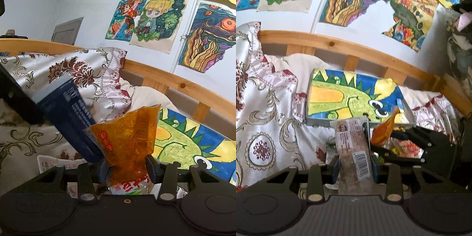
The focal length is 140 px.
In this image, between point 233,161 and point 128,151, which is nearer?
point 128,151

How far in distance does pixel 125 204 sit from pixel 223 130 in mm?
484

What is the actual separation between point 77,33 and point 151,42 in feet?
2.794

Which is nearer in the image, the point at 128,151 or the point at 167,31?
the point at 128,151

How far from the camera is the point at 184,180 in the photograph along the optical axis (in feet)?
0.262

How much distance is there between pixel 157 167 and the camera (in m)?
0.096

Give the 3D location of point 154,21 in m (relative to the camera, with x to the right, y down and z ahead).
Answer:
(0.176, -0.500, 0.553)

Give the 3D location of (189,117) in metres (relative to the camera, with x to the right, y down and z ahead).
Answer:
(0.267, -0.005, 0.460)

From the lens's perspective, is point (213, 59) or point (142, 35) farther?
point (142, 35)

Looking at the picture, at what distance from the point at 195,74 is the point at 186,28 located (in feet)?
0.752

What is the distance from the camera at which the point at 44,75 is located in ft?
1.106

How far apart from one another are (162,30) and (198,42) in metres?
0.188

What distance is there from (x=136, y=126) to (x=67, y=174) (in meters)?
0.069

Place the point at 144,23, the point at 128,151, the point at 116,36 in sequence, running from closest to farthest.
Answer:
the point at 128,151
the point at 144,23
the point at 116,36

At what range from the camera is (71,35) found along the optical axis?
1157 mm

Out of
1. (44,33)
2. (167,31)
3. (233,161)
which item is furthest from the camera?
(44,33)

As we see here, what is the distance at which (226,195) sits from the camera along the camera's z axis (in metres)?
0.042

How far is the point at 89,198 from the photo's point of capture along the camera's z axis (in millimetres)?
53

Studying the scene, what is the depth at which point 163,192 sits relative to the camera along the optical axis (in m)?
0.057

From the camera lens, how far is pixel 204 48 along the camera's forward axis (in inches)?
16.46

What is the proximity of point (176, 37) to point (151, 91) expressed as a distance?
0.295 meters

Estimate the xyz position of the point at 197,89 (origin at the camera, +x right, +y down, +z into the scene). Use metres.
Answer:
(0.277, -0.105, 0.411)

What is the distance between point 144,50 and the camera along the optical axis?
2.037 feet
